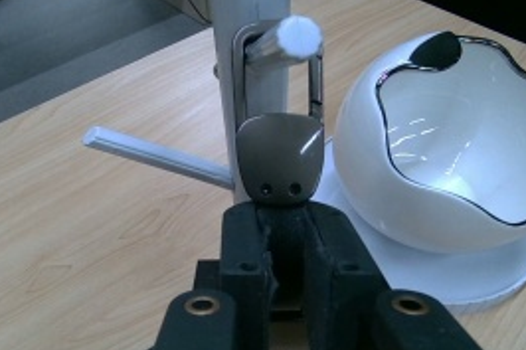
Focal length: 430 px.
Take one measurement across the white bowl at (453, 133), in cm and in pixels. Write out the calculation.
Physical size ≈ 12.3 cm
Edge pixels: (452, 34), (452, 252)
Apparent size = 252 - 34 = 218 px
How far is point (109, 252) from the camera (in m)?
0.301
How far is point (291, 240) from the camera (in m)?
0.103
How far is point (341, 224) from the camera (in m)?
0.097
